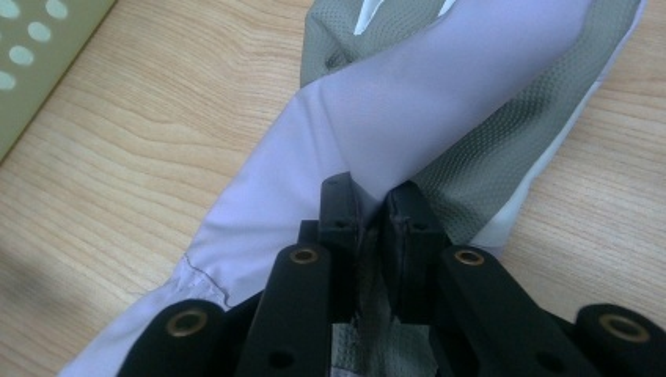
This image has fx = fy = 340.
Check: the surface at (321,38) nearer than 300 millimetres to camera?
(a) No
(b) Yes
(b) Yes
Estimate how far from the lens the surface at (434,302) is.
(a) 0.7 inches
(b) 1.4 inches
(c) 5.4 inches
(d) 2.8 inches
(d) 2.8 inches
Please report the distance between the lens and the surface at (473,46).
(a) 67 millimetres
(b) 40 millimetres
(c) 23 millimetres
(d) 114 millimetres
(a) 67 millimetres
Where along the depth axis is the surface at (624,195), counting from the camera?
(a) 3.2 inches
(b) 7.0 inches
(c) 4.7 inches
(c) 4.7 inches
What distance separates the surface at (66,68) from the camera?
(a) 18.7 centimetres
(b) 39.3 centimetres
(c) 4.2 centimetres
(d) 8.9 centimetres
(a) 18.7 centimetres
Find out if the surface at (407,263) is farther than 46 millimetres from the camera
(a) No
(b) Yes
(b) Yes
